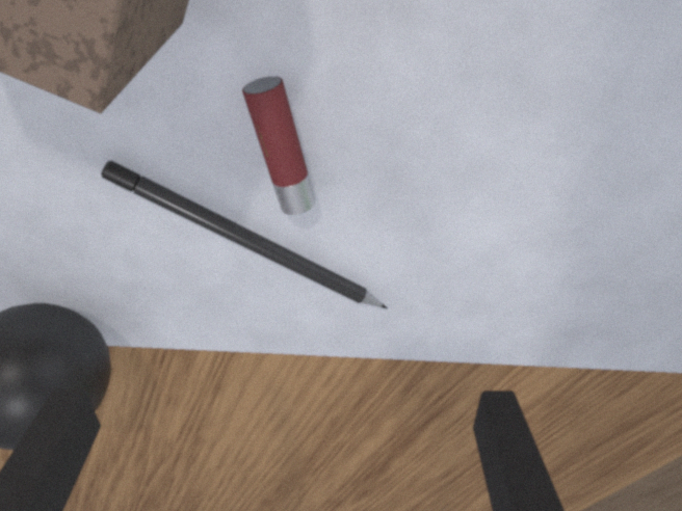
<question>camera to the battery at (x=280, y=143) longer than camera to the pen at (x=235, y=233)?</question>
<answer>No.</answer>
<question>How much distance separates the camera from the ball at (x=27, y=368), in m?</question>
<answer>Approximately 0.213 m.</answer>
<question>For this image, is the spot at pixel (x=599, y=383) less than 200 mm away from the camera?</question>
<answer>No.</answer>
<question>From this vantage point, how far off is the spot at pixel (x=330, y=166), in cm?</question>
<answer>I'd estimate 19.8 cm.</answer>
